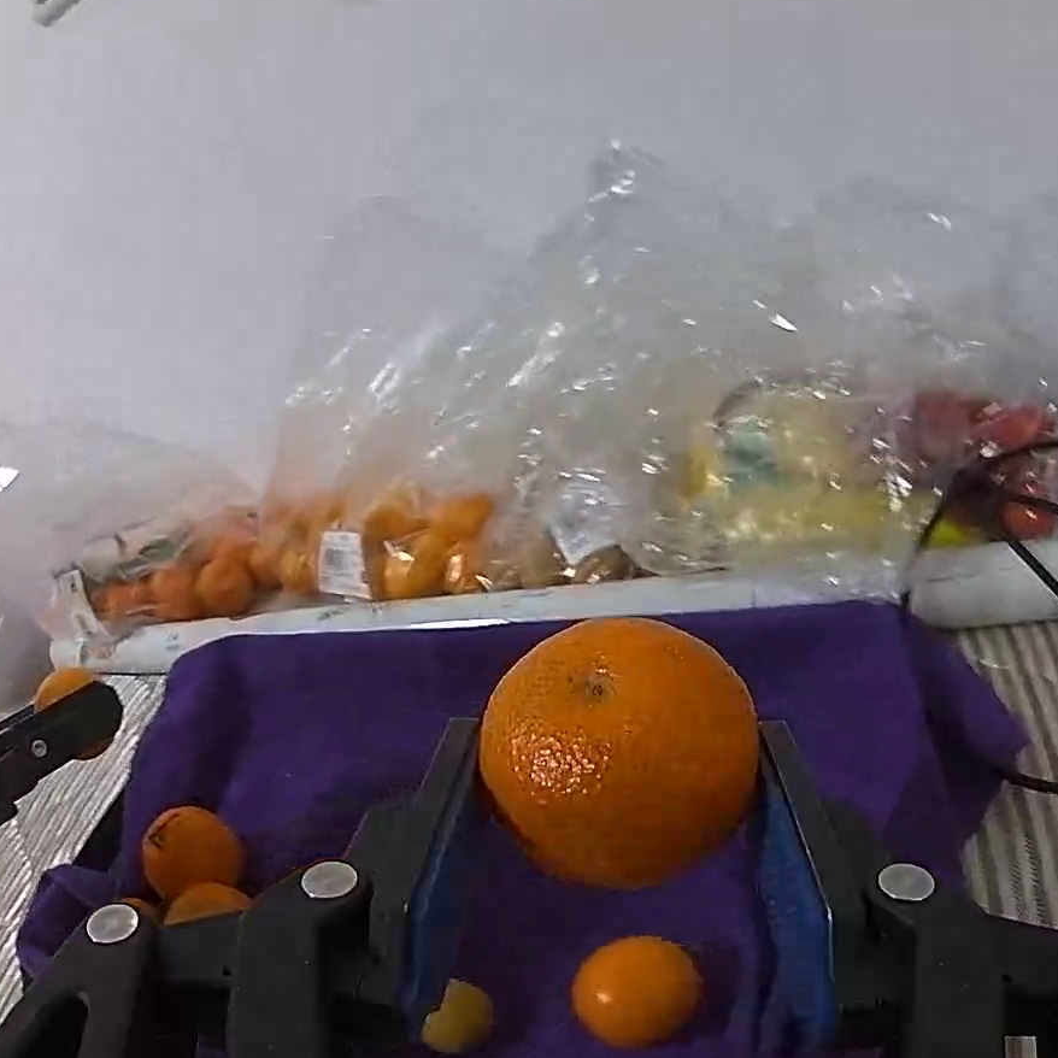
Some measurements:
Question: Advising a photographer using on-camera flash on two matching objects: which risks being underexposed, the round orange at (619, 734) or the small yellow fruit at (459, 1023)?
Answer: the small yellow fruit

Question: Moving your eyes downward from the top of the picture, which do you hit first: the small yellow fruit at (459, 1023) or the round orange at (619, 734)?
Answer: the round orange

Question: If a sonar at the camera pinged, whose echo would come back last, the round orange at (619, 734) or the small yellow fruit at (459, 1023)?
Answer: the small yellow fruit

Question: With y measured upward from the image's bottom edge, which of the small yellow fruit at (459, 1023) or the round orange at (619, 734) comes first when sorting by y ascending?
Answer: the small yellow fruit

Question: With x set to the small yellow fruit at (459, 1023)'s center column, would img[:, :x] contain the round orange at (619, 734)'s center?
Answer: no

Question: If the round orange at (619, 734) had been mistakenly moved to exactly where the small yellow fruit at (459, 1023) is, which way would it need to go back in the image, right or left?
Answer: right

